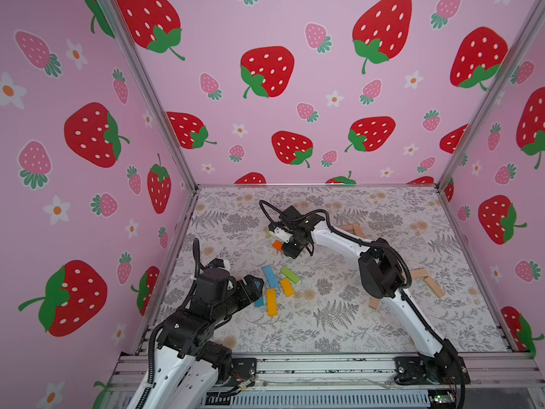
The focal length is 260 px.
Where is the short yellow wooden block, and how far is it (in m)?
(289, 291), 0.904 m
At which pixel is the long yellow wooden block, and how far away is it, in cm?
(271, 294), 89.8 cm
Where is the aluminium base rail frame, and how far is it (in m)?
(308, 380), 0.739 m
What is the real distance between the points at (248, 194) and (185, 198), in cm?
30.1
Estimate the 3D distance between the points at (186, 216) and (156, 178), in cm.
24.7
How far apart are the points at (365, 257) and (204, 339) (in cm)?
38.7
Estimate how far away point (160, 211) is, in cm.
99.6
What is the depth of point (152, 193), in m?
0.95
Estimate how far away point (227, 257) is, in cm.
99.8
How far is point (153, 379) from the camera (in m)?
0.45
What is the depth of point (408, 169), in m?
1.21
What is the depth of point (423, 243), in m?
1.03
